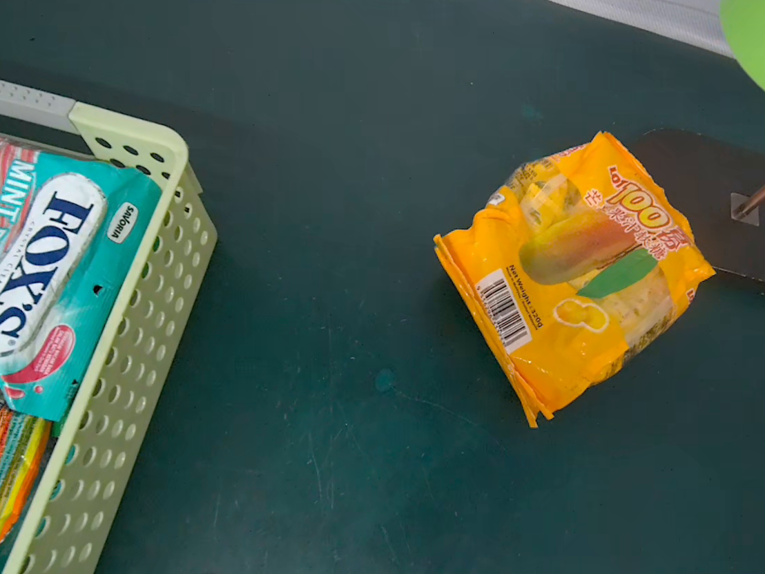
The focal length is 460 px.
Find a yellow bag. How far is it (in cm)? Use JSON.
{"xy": [572, 275], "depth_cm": 31.8}
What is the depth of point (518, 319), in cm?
29.8
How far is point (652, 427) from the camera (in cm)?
34.8
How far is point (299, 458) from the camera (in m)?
0.298
